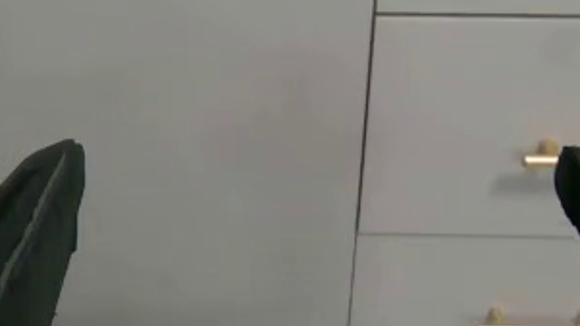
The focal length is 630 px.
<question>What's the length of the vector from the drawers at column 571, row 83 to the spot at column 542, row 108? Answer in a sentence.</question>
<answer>I'd say 2.7 cm.</answer>
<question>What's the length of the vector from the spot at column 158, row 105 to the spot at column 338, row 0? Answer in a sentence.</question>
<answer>I'd say 16.4 cm.</answer>
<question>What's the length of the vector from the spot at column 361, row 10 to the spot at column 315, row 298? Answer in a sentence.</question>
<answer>I'd say 29.7 cm.</answer>
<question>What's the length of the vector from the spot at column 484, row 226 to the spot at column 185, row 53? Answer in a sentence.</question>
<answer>I'd say 29.8 cm.</answer>
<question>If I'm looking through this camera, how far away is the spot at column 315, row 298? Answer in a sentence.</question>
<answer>The spot at column 315, row 298 sits about 62.1 cm away.</answer>
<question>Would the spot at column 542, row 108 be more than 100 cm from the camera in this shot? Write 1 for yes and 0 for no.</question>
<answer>0</answer>
